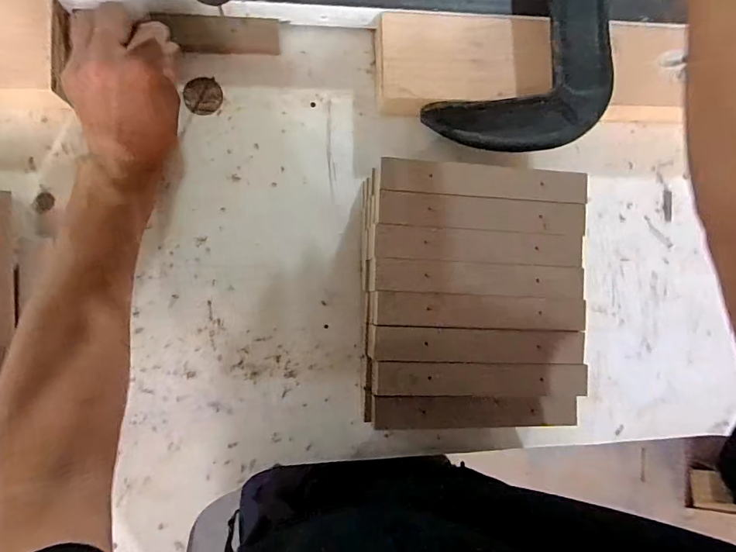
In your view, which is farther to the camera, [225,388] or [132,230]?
[225,388]

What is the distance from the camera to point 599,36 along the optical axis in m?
0.378

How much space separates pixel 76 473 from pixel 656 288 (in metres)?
0.529

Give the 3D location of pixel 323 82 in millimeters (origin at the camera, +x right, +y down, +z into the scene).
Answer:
(-43, -185, 423)

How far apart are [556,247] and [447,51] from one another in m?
0.208

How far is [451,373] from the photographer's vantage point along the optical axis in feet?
1.149

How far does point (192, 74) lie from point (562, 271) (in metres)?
0.372

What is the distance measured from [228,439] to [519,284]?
290mm

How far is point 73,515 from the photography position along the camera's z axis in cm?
27.4

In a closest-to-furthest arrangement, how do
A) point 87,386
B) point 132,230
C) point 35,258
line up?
point 87,386 → point 132,230 → point 35,258

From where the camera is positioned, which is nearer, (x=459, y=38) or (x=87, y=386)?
(x=87, y=386)

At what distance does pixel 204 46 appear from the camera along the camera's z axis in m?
0.399

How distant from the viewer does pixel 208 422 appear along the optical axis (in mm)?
401

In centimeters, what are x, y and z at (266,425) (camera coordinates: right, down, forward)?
(-9.2, 13.6, 40.5)

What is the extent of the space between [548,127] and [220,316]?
33.7 centimetres

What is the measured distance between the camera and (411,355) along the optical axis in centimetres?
34.4

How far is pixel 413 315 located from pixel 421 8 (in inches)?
11.09

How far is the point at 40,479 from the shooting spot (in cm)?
26.9

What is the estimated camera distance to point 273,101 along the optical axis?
1.357 ft

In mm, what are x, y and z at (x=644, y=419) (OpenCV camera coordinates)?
(282, 146, 452)

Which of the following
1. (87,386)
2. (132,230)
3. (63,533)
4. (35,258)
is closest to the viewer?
(63,533)

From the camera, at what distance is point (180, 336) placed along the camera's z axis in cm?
40.0

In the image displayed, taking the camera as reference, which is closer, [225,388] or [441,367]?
[441,367]
